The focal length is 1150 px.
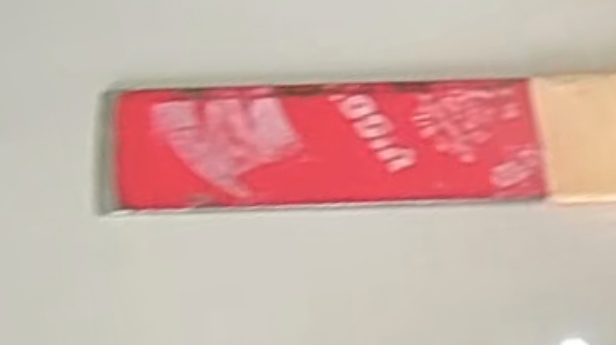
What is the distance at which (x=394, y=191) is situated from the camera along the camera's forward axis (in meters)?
0.301

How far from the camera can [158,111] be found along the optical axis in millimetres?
309

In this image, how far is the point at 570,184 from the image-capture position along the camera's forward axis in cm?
30.2

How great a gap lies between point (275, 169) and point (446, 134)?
0.154 ft

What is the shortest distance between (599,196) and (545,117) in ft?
0.088

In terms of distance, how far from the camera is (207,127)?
1.009 feet

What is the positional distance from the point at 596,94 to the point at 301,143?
0.082m

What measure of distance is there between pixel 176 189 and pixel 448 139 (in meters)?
0.073

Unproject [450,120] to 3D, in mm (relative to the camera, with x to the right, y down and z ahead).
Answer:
(38, -14, 310)

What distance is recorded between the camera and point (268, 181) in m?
0.301

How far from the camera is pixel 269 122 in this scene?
0.309 metres

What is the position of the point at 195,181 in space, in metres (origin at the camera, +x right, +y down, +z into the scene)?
(-0.029, 0.002, 0.299)

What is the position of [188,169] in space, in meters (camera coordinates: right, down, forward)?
(-0.031, -0.001, 0.301)

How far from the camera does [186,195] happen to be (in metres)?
0.298

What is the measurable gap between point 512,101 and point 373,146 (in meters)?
0.041

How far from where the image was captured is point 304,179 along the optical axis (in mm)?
302

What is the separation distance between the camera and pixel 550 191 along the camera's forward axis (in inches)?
11.88
